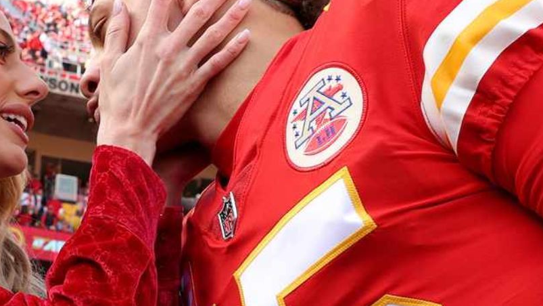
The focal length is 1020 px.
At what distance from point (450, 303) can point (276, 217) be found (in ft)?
0.95

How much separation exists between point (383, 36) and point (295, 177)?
223mm

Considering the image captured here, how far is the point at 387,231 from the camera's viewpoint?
1248mm

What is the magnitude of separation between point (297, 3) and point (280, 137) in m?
0.52

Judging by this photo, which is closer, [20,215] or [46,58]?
[20,215]

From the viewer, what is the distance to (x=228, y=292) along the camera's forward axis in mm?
1506

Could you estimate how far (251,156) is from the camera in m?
1.55

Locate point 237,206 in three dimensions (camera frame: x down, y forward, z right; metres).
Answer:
(0.08, 1.54, -0.05)

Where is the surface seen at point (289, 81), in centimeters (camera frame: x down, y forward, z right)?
(-11, 153, 3)

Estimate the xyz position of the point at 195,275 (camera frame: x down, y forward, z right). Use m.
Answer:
(0.21, 1.71, -0.13)

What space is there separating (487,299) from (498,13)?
1.07ft

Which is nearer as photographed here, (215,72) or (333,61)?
(333,61)

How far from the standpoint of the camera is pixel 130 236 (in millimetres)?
1640

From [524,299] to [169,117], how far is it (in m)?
0.80

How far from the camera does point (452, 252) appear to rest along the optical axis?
4.02ft

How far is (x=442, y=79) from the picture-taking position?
1.18 m

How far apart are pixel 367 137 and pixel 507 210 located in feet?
0.64

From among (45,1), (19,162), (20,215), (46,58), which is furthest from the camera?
(45,1)

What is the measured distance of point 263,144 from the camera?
1513 mm

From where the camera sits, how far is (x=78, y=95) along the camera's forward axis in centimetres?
2530

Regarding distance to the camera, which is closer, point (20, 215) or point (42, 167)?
point (20, 215)

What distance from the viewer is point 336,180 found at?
1.31m

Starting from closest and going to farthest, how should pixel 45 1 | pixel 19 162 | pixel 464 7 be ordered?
pixel 464 7 < pixel 19 162 < pixel 45 1
